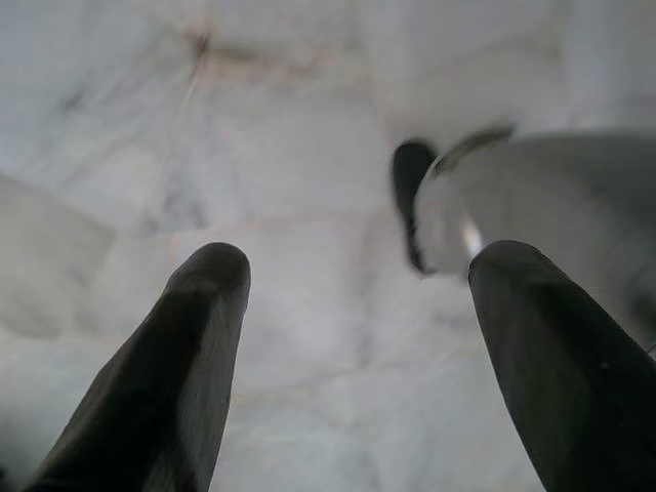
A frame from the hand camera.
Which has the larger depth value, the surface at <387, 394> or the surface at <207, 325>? the surface at <387, 394>
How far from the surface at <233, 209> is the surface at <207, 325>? 55.9 centimetres
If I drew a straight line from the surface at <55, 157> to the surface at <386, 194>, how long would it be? 50.0 centimetres
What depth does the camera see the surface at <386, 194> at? 58.9 centimetres
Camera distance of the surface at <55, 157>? 61.5 centimetres
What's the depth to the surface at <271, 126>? 58.0 centimetres
